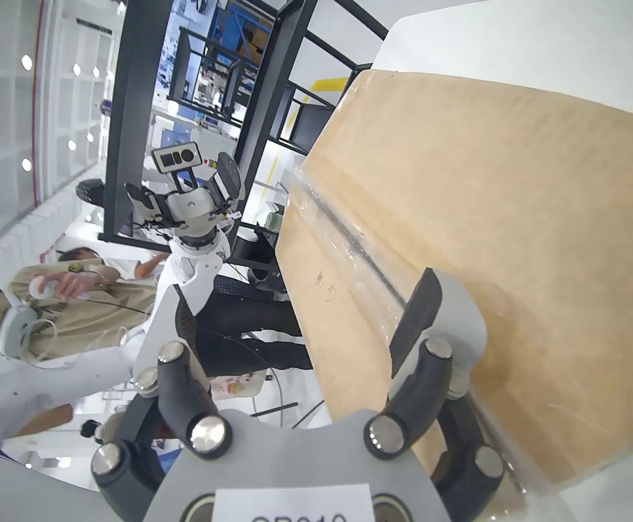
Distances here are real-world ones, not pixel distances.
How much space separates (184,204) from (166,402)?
303 mm

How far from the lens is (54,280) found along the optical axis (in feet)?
2.462

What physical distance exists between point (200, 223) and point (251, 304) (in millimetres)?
714

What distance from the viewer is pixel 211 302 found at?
2.981 feet

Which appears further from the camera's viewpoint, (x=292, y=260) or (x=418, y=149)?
(x=292, y=260)

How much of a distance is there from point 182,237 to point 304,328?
253mm

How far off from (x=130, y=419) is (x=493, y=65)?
18.15 inches

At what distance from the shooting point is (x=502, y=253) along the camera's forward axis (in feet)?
0.347

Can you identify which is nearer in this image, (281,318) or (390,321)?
(390,321)

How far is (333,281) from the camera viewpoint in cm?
21.3

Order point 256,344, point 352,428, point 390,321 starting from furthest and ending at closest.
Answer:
point 256,344
point 390,321
point 352,428

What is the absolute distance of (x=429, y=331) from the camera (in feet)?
0.243

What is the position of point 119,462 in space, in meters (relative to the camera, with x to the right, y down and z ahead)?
(-0.053, 0.055, 0.061)

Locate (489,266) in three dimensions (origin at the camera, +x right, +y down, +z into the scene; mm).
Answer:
(84, 2, 109)

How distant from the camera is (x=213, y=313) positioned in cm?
89.0

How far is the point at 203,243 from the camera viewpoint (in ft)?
1.260

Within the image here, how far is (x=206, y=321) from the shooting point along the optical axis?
0.869 m

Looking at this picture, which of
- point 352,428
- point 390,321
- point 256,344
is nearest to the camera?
point 352,428

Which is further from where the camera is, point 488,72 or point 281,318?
point 281,318

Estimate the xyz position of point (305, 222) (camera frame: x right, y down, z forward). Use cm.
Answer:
(-0.7, -4.4, 27.4)

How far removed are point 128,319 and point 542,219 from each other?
1017mm

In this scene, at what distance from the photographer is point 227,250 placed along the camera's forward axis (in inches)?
18.15

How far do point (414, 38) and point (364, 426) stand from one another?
0.583 m
